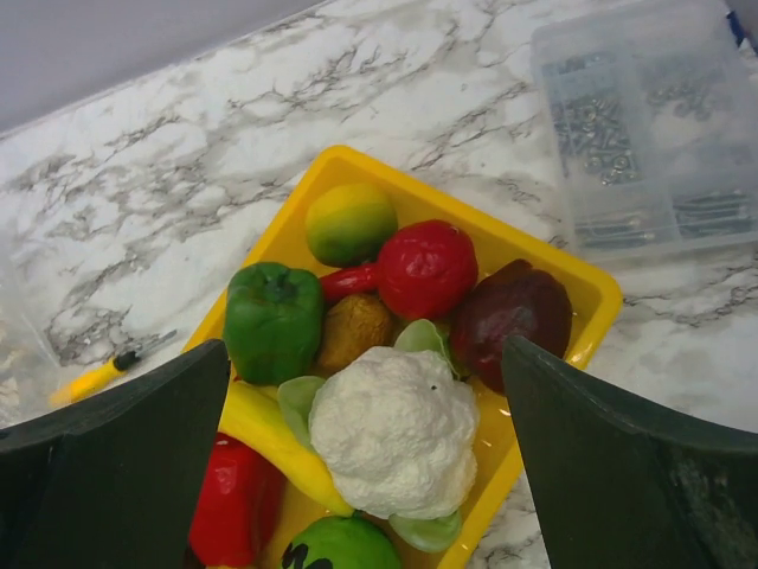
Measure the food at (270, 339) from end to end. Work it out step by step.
True span: about 8.7 cm
Opposite edges: (266, 384), (279, 265)
Span in the image = sqrt((279 - 266)^2 + (384 - 265)^2) = 120 px
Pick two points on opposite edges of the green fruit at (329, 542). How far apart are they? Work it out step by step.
True span: about 6.4 cm
Opposite edges: (290, 542), (391, 542)
Span in the image = 391 - 290 = 101 px
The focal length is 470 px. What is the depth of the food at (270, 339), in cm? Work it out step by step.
Distance = focal length * true span / span in the image = 470 * 8.7 / 120 = 34.1 cm
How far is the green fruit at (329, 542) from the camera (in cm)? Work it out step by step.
Distance = focal length * true span / span in the image = 470 * 6.4 / 101 = 29.8 cm
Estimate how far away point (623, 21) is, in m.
0.381
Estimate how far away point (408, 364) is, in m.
0.296
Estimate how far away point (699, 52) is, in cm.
34.9
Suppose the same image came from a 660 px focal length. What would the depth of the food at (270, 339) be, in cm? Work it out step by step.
Distance = focal length * true span / span in the image = 660 * 8.7 / 120 = 47.8 cm
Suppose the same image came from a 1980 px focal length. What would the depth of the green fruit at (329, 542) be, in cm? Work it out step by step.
Distance = focal length * true span / span in the image = 1980 * 6.4 / 101 = 125.5 cm
